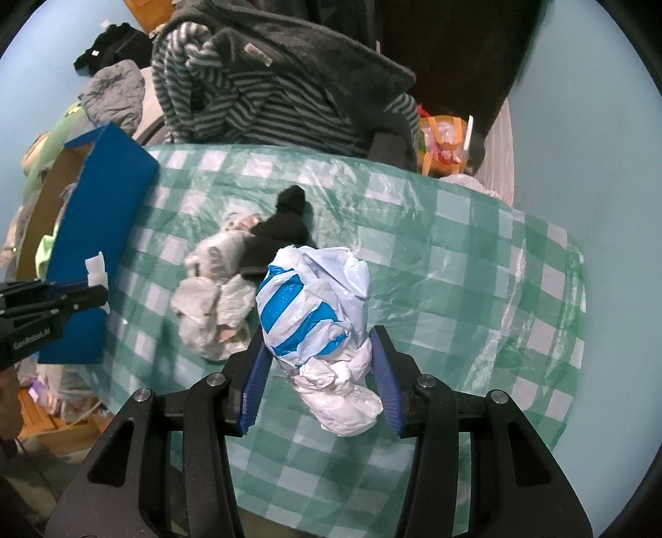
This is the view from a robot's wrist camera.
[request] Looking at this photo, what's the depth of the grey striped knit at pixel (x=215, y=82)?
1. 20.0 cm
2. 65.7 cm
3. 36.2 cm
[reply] 3
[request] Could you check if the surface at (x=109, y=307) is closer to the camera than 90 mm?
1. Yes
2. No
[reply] 2
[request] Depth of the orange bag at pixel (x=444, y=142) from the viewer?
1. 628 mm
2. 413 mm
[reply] 1
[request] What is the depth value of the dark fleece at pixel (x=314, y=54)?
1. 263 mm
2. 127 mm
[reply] 1
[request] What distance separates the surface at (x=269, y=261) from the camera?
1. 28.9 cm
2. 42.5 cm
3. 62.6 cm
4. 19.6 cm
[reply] 4
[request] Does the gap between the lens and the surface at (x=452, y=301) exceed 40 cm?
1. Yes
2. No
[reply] 2
